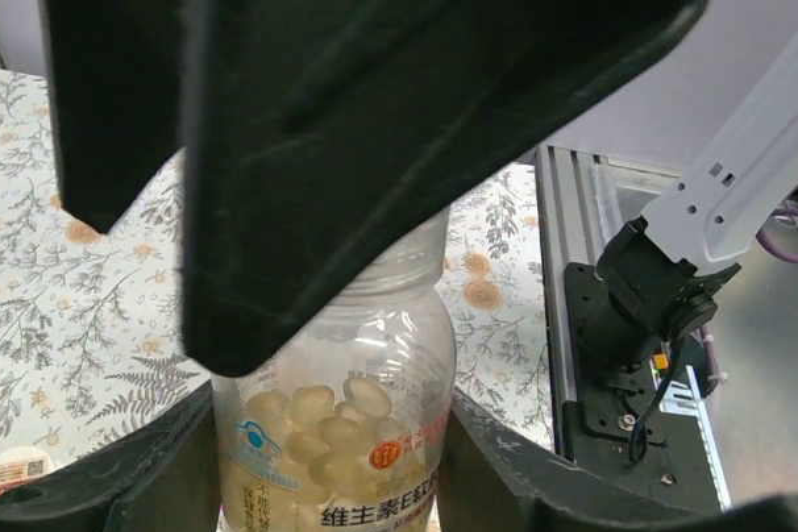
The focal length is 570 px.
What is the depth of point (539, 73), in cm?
6.9
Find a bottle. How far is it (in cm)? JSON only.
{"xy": [332, 420], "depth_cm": 9.8}
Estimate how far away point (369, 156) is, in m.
0.07
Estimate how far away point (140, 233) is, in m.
0.58
